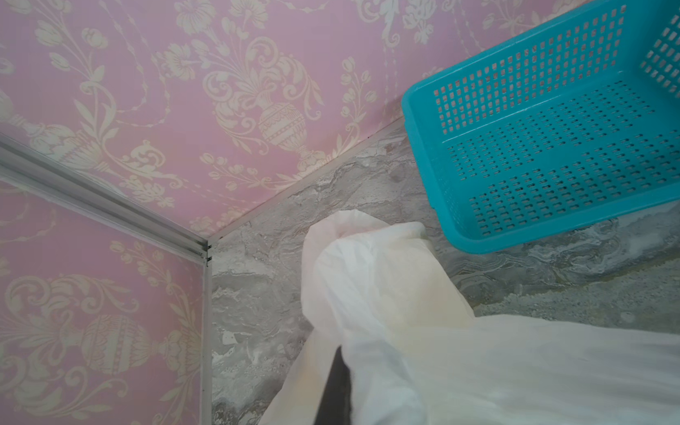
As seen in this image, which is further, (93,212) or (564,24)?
(93,212)

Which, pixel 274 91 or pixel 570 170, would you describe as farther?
pixel 274 91

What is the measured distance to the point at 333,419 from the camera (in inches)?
2.41

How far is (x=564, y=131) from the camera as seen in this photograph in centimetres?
38.8

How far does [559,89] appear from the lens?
40.4cm

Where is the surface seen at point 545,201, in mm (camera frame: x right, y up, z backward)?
(277, 14, -358)

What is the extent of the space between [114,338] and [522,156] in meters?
0.669

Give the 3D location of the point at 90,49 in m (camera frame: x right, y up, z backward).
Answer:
(-0.316, 0.194, -0.356)

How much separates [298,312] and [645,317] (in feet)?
1.389

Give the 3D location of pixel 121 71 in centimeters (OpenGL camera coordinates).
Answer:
(-29.8, 18.1, -38.2)

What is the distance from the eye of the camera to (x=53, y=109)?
1.286 feet

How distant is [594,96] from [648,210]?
0.601 feet

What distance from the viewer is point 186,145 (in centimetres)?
48.5

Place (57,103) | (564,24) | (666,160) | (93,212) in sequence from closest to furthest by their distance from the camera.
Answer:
1. (666,160)
2. (564,24)
3. (57,103)
4. (93,212)

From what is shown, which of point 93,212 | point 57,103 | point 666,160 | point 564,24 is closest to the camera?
point 666,160

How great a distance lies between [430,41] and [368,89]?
0.131 metres

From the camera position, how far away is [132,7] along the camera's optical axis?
33.7cm

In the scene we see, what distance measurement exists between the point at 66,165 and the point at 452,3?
26.31 inches

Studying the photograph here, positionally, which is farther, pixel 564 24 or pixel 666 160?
pixel 564 24

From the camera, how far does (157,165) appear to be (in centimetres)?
49.9

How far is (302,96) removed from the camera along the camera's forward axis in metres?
0.477

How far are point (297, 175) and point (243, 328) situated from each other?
0.973ft

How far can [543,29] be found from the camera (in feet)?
1.153
